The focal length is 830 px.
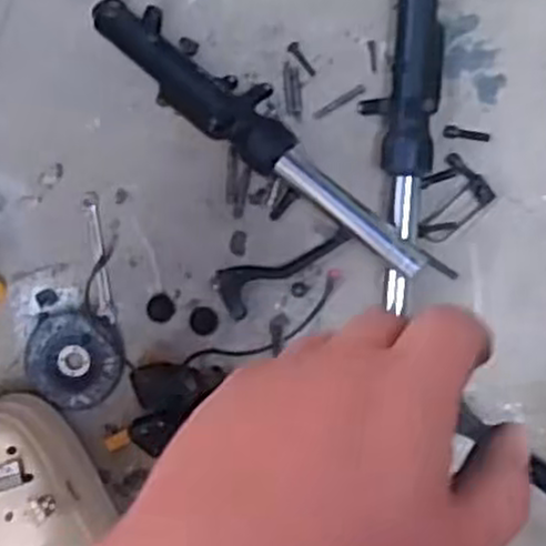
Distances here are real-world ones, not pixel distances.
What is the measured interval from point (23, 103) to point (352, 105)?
30.1cm

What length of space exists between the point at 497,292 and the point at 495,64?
194 millimetres

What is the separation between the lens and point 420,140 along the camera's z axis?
0.676 metres

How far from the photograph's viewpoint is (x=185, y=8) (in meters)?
0.737

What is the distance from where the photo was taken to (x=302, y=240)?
28.50 inches

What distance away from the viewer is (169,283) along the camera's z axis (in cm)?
74.2

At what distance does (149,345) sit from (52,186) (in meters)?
0.169

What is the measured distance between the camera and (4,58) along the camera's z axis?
2.521 ft

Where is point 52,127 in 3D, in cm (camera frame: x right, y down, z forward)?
(-20.0, -13.3, 75.8)

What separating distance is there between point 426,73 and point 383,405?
49.5cm

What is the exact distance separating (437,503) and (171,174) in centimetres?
55.5

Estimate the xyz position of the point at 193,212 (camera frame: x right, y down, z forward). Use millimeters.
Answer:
(-70, -54, 738)

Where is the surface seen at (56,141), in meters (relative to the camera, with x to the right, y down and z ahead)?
(-0.197, -0.120, 0.758)

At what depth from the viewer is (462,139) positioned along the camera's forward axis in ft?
2.300

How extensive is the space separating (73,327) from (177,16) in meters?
0.293

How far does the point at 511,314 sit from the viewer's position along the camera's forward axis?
0.701 metres

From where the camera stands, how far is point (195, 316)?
734 mm

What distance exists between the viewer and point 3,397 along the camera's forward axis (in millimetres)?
752
